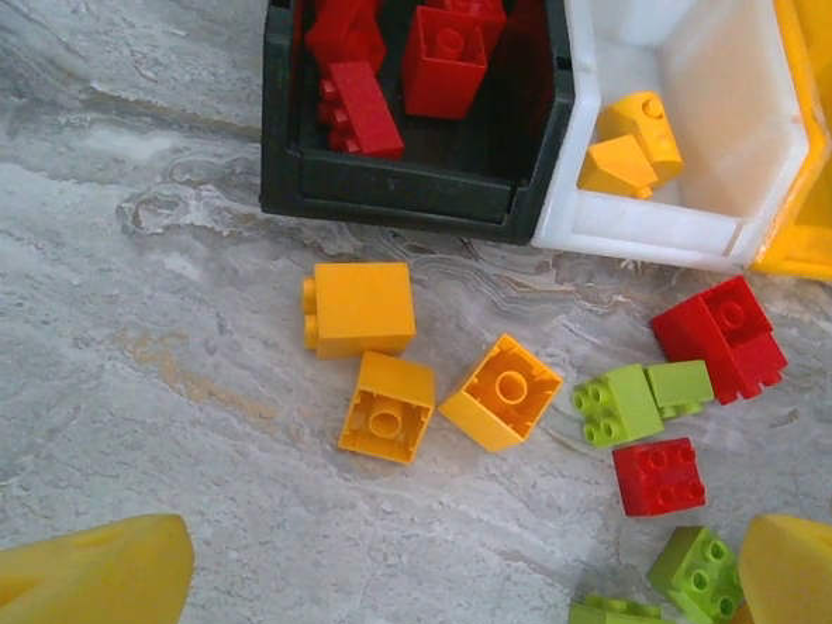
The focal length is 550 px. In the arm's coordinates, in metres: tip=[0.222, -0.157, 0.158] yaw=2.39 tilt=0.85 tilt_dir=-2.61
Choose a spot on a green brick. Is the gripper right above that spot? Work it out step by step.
Green brick: at (696, 569)
Where the gripper would land: (357, 544)
Offset right in the picture ≈ 0.144 m
Offset up in the picture ≈ -0.011 m
Picture right, in the arm's axes = (cos(yaw), sin(yaw)) = (cos(2.39), sin(2.39)) = (-0.731, 0.683)
Picture up, in the arm's axes = (-sin(yaw), cos(yaw)) = (-0.683, -0.731)
Move = offset right × picture right + offset up × picture up = 0.144 × (-0.731, 0.683) + (-0.011) × (-0.683, -0.731) = (-0.098, 0.106) m
New position = tip + move = (0.222, -0.157) + (-0.098, 0.106) = (0.124, -0.051) m
Distance to move = √((-0.098)² + 0.106²) = 0.144 m
Lined up (within 0.02 m)? 0.144 ≥ 0.02, so no
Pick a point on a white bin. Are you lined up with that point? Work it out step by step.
White bin: at (711, 55)
Where the gripper would land: (357, 544)
Offset right in the picture ≈ 0.177 m
Offset up in the picture ≈ 0.261 m
Picture right, in the arm's axes = (cos(yaw), sin(yaw)) = (cos(2.39), sin(2.39)) = (-0.731, 0.683)
Picture up, in the arm's axes = (-sin(yaw), cos(yaw)) = (-0.683, -0.731)
Move = offset right × picture right + offset up × picture up = 0.177 × (-0.731, 0.683) + 0.261 × (-0.683, -0.731) = (-0.308, -0.070) m
New position = tip + move = (0.222, -0.157) + (-0.308, -0.070) = (-0.086, -0.227) m
Distance to move = √((-0.308)² + (-0.070)²) = 0.316 m
Lined up (within 0.02 m)? 0.316 ≥ 0.02, so no
